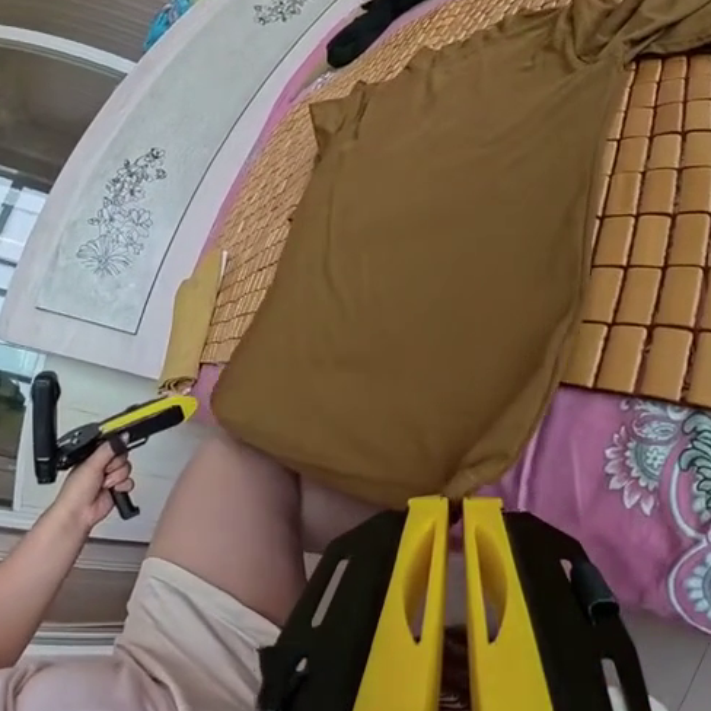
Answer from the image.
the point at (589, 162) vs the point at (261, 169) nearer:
the point at (589, 162)
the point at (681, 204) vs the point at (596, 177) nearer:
the point at (681, 204)
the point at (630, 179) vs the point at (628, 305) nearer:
the point at (628, 305)
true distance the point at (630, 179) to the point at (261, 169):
106.2 cm
